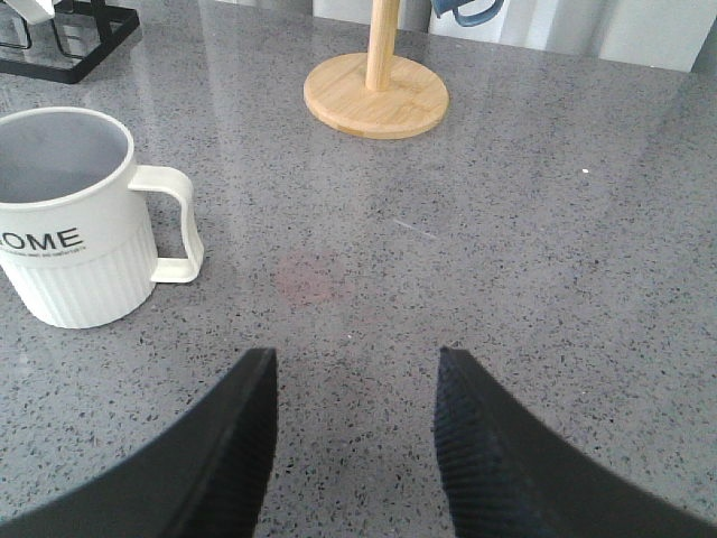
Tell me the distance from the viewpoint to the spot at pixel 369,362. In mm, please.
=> 310 mm.
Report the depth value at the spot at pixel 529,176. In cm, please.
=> 43.8 cm.
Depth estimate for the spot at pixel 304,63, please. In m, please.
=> 0.529 m.
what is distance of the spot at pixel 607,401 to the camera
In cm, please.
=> 30.6 cm.
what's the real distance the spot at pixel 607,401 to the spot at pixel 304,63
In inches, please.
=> 15.6 in.
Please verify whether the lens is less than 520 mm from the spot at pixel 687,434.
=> Yes.
